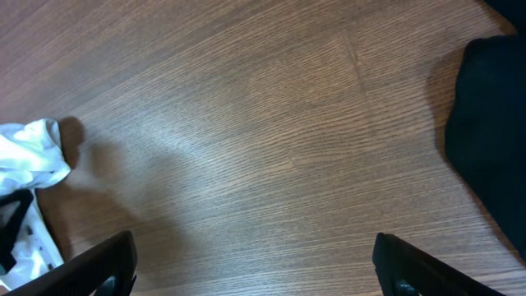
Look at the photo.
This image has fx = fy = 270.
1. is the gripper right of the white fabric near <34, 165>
Yes
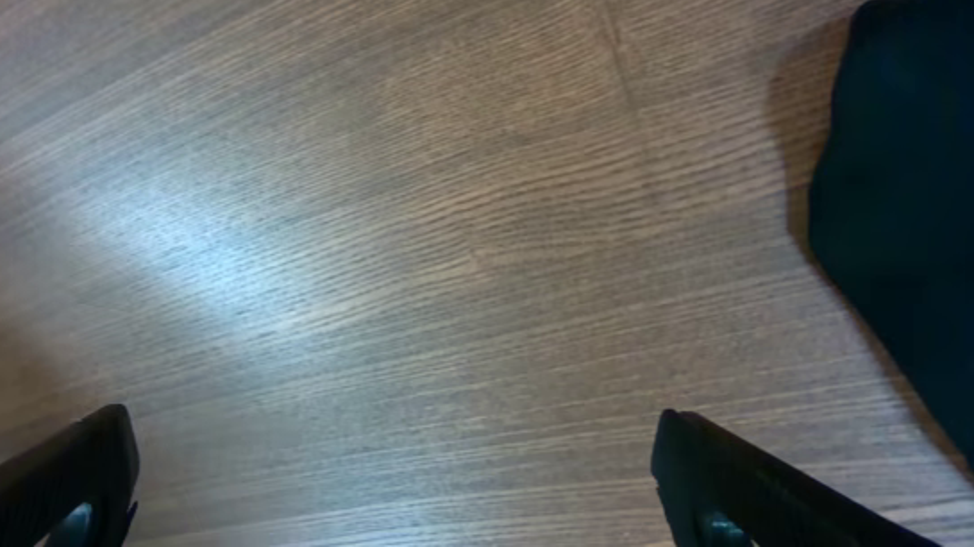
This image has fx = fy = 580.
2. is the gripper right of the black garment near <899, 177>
No
